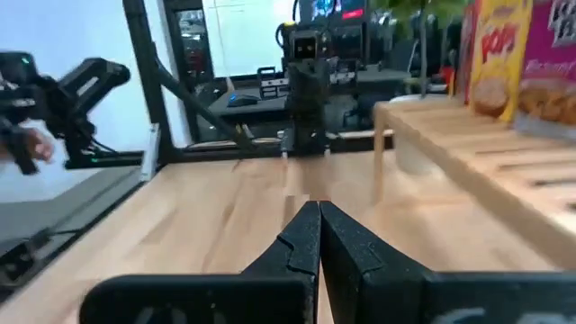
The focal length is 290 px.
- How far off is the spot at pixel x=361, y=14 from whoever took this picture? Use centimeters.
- It's roughly 112.1 cm from the lens.
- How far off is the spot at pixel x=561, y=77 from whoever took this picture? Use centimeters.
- It's roughly 21.3 cm from the lens.
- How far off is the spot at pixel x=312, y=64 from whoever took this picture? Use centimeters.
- It's roughly 51.2 cm from the lens.
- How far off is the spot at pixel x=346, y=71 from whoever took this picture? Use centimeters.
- It's roughly 54.3 cm from the lens.
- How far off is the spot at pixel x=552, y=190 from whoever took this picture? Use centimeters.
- It's roughly 15.4 cm from the lens.
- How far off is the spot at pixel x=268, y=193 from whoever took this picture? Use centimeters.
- It's roughly 55.9 cm from the lens.
